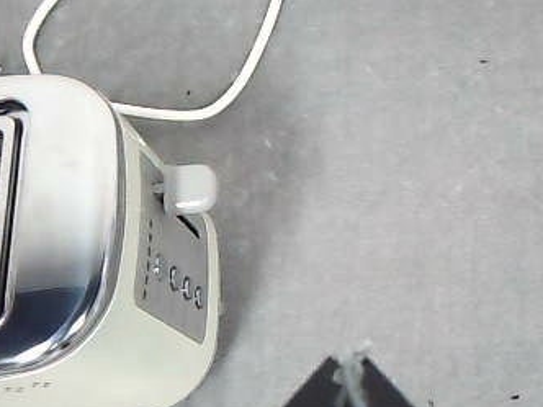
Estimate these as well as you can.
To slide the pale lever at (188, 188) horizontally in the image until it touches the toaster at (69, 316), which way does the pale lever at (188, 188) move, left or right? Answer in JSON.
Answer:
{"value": "left"}
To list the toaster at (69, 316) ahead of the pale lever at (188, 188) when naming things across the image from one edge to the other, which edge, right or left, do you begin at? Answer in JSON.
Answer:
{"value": "left"}
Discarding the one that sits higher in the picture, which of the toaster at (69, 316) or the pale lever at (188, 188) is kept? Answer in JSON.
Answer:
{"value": "the toaster"}
